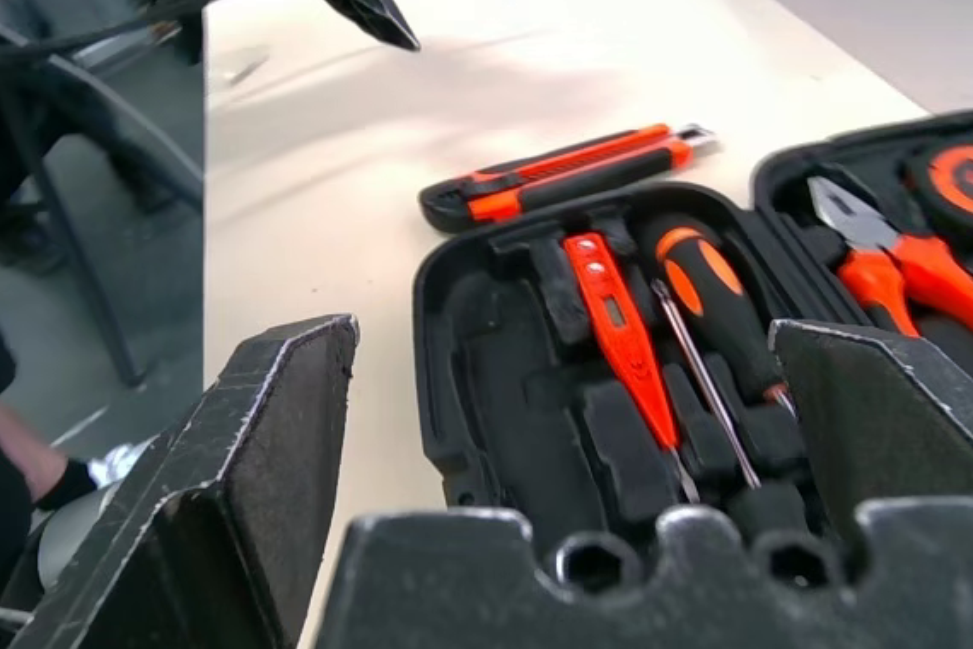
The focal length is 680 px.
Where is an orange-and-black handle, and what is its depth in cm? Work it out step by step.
Location: (678, 243)
Endpoints: (692, 323), (743, 289)
Size in pixels = √((743 - 692)² + (323 - 289)²) = 61 px
Real size ≈ 2.3 cm
Depth = focal length · real size / size in pixels = 680 · 2.3 / 61 = 25.6 cm
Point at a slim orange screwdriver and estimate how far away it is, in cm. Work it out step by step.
Location: (622, 333)
Endpoints: (617, 376), (656, 358)
Size in pixels = √((656 - 617)² + (376 - 358)²) = 43 px
Real size ≈ 1.6 cm
Depth = focal length · real size / size in pixels = 680 · 1.6 / 43 = 25.3 cm
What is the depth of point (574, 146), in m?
0.349
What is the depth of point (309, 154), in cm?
39.6
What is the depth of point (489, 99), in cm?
40.8
